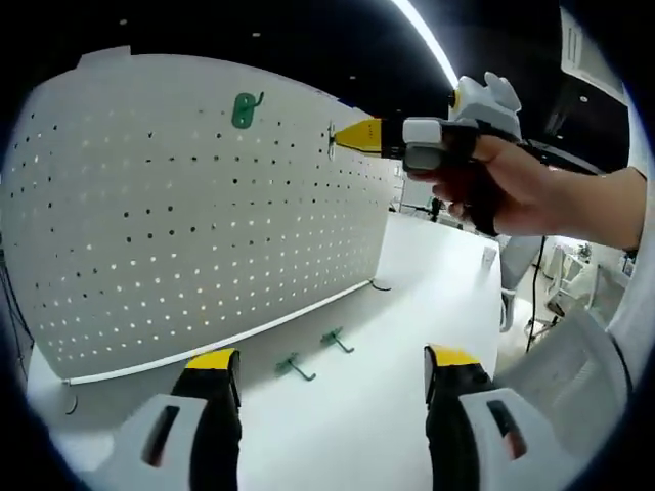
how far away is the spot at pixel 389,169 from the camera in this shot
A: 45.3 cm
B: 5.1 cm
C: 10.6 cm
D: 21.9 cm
A: 45.3 cm
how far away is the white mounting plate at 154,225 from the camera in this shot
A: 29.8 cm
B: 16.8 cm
B: 16.8 cm
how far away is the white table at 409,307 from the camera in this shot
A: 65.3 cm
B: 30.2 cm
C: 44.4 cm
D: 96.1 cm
C: 44.4 cm
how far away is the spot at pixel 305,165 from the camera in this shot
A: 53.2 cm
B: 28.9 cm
B: 28.9 cm
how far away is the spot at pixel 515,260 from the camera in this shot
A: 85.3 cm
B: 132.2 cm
A: 85.3 cm
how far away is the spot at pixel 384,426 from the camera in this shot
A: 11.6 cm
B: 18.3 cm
B: 18.3 cm
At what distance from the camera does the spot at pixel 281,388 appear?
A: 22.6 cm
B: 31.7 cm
A: 22.6 cm
